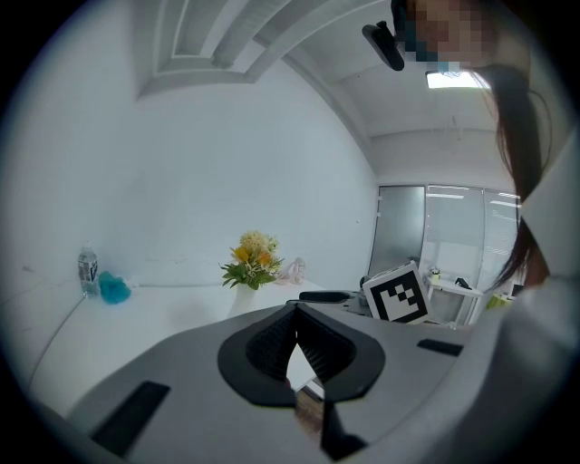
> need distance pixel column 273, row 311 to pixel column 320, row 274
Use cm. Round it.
126
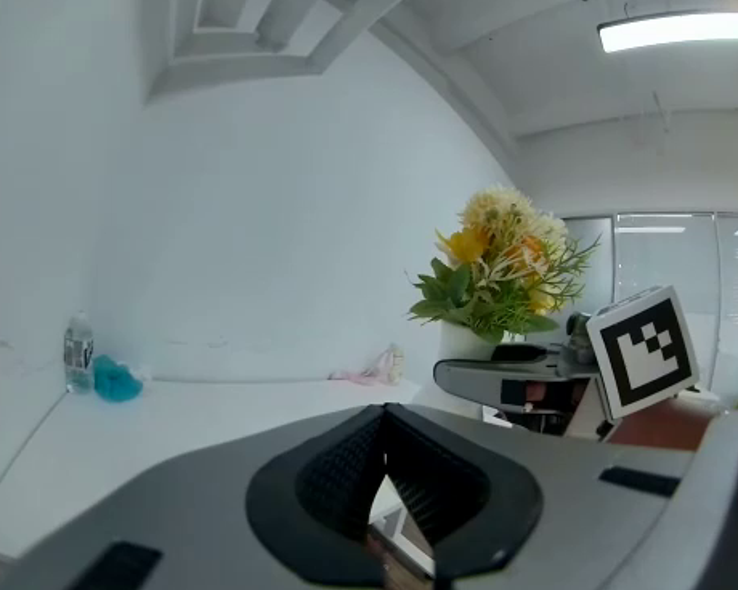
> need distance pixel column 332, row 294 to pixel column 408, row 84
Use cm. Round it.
121
